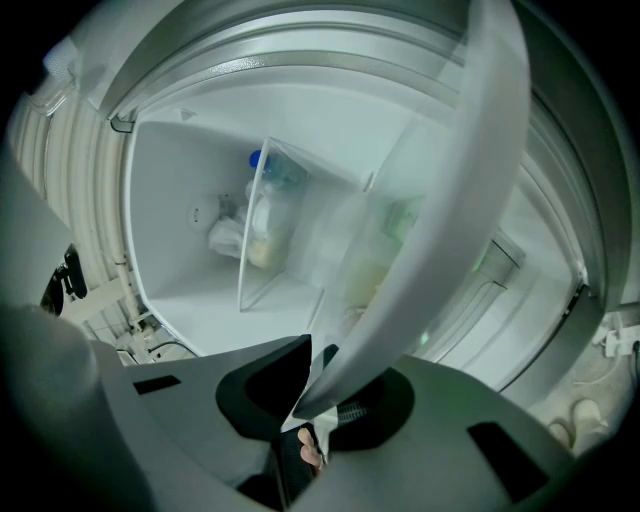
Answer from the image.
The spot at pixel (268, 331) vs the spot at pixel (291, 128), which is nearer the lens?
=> The spot at pixel (291, 128).
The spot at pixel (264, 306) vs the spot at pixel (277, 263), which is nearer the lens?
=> The spot at pixel (264, 306).
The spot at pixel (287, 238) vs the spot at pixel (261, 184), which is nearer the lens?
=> The spot at pixel (261, 184).
